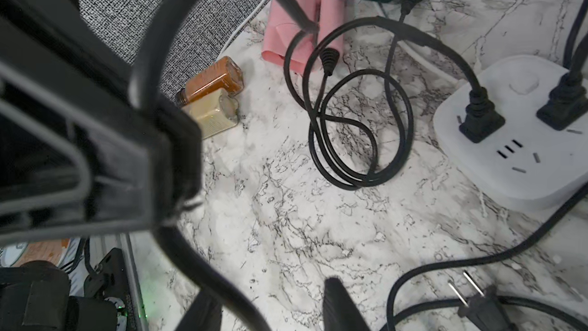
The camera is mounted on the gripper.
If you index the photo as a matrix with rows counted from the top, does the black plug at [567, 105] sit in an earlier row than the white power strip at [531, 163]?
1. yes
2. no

1. yes

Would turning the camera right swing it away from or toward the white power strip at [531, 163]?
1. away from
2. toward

2. toward

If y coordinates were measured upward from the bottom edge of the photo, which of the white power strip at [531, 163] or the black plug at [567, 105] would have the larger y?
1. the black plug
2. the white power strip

1. the black plug

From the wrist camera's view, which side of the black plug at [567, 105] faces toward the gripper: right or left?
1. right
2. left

2. left

